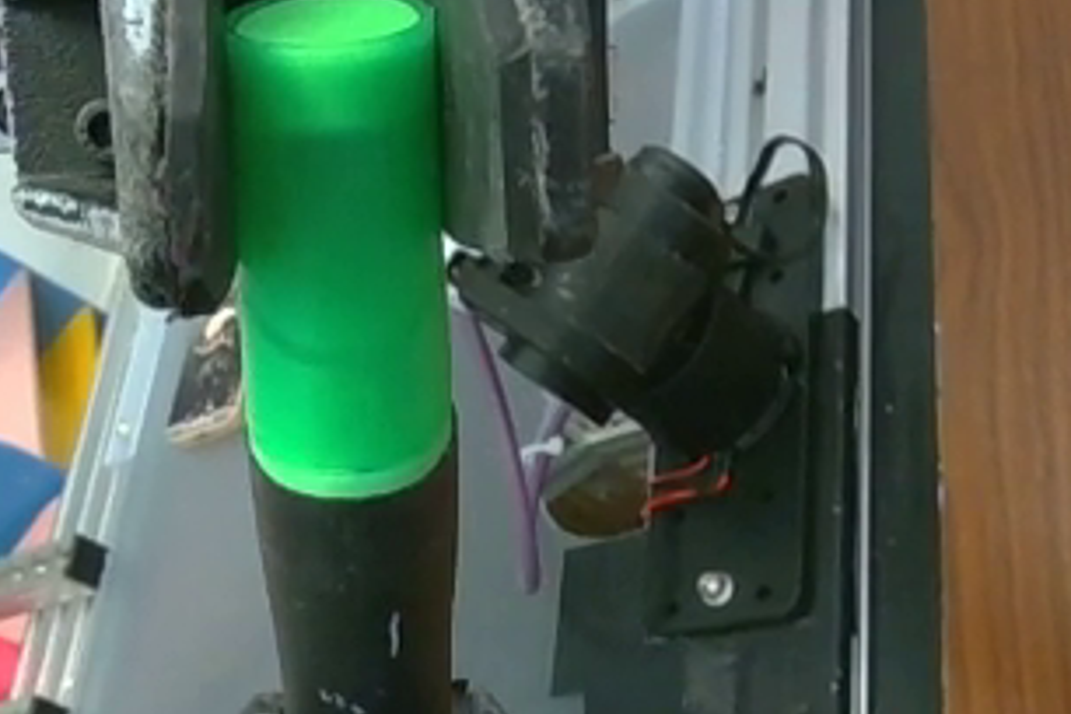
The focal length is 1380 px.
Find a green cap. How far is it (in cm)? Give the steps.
Pixel: (334, 71)
Opposite edges: (238, 249), (438, 240)
Apparent size = √((438 - 238)² + (249 - 240)²) = 200 px
Physical size ≈ 1.3 cm
Distance = focal length × physical size / apparent size = 1380 × 1.3 / 200 = 9.0 cm
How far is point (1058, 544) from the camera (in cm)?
44.7
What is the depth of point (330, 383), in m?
0.094
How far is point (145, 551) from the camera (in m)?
0.853
